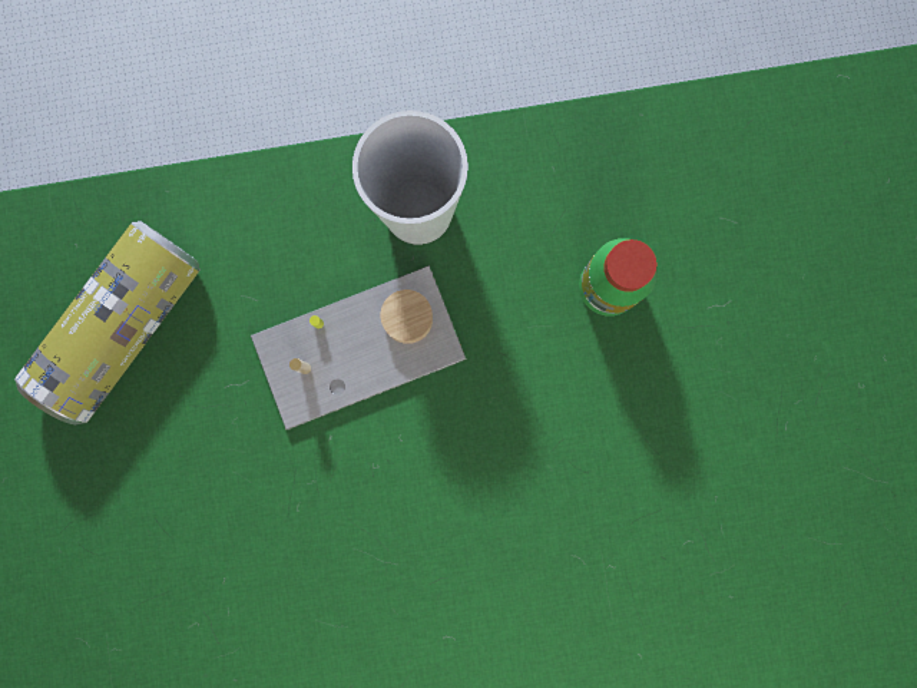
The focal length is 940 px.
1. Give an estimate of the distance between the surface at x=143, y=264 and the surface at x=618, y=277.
0.30m
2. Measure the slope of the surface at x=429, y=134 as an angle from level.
85°
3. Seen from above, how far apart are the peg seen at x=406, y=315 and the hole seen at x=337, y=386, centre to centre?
0.07m
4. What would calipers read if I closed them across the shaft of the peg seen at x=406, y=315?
0.03m
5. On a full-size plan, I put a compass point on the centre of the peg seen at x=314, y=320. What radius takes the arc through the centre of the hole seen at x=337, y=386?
0.05m
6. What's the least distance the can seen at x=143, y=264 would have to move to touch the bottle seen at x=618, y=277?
0.26m
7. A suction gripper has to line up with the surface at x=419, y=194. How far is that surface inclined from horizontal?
0°
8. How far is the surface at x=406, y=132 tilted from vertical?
5°
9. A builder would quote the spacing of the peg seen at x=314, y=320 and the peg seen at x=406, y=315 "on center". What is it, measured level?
0.06m
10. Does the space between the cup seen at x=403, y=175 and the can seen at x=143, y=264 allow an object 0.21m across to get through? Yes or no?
no
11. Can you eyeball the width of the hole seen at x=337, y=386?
0.01m
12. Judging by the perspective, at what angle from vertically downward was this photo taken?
5°
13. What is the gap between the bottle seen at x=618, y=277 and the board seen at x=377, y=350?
0.09m
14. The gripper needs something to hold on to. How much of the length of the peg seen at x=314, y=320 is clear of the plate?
0.02m
